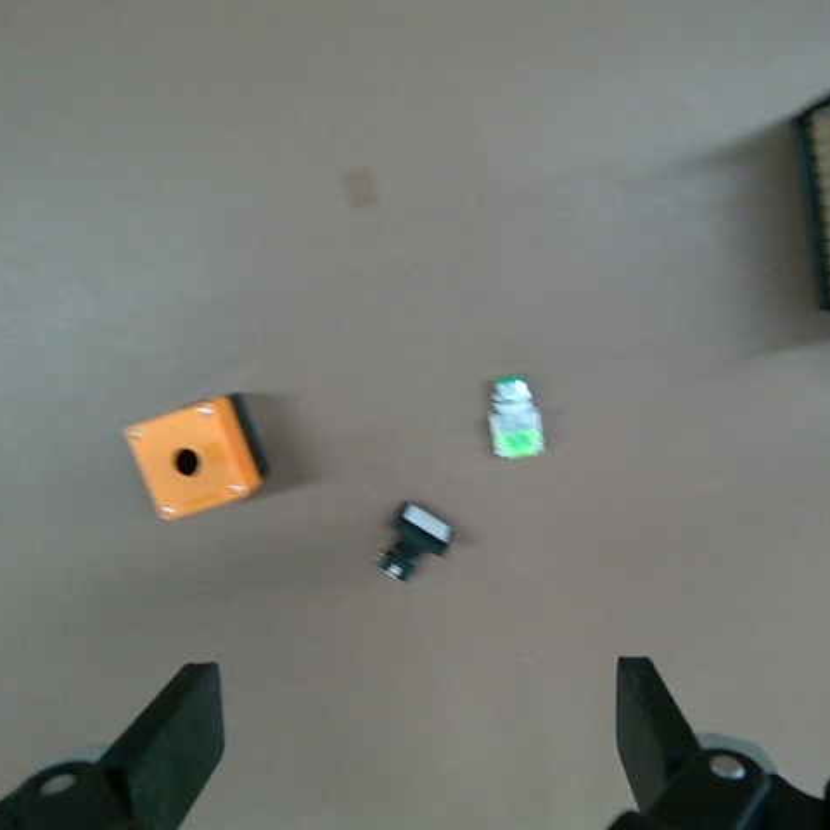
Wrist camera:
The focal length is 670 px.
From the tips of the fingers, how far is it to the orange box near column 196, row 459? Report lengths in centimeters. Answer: 39.9 centimeters.
